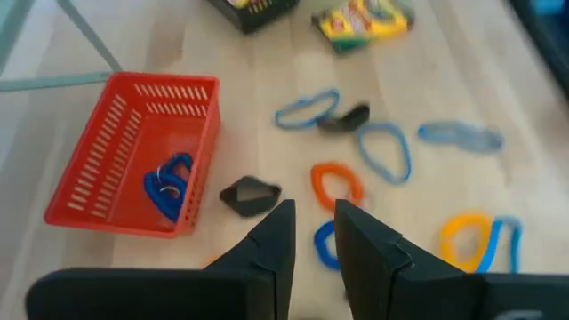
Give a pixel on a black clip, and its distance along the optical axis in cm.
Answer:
[249,195], 26.2 cm

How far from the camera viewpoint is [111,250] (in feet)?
0.876

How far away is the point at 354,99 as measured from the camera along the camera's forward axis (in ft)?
1.051

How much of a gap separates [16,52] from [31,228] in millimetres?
264

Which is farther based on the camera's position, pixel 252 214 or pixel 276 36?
pixel 276 36

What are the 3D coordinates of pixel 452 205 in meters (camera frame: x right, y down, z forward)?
(0.153, 0.040, 0.264)

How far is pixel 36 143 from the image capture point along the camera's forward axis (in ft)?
1.061

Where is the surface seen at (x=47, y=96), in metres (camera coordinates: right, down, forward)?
(-0.296, -0.082, 0.352)

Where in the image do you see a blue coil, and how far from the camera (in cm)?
[169, 181], 27.2 cm

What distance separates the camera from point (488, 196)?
266 millimetres

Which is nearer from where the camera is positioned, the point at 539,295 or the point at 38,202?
the point at 539,295

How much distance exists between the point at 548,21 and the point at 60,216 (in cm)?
55.2

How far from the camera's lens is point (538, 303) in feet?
0.116

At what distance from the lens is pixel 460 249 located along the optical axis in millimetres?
247

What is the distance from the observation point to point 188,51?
1.209 ft

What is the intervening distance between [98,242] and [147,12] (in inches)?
12.55

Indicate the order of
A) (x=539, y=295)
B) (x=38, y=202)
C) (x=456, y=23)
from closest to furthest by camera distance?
1. (x=539, y=295)
2. (x=38, y=202)
3. (x=456, y=23)

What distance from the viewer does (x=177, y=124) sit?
318 mm

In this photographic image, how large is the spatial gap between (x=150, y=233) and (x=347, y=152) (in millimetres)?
192
